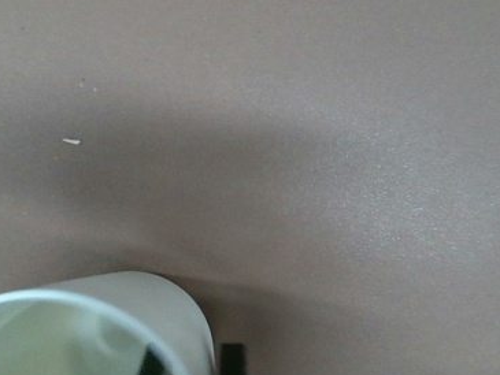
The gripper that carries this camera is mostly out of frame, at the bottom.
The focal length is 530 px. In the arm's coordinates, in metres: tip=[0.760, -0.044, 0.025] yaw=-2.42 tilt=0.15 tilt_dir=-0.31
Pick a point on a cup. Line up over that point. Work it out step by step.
Cup: pixel (23, 374)
Spot straight below the gripper: (205, 343)
Gap right in the image ≈ -0.052 m
Gap up in the image ≈ -0.001 m
Image right, in the arm's axes = (cos(yaw), sin(yaw)) = (cos(-2.42), sin(-2.42)) = (-0.751, -0.661)
Image up, in the arm's axes = (-sin(yaw), cos(yaw)) = (0.661, -0.751)
Move = gap right × image right + gap up × image up = -0.052 × (-0.751, -0.661) + (-0.001) × (0.661, -0.751) = (0.038, 0.035) m
Goal = tip + move = (0.760, -0.044) + (0.038, 0.035) = (0.798, -0.009) m
Distance to move = √(0.038² + 0.035²) = 0.052 m
Lined up already (within 0.02 m)? 0.052 ≥ 0.02, so no
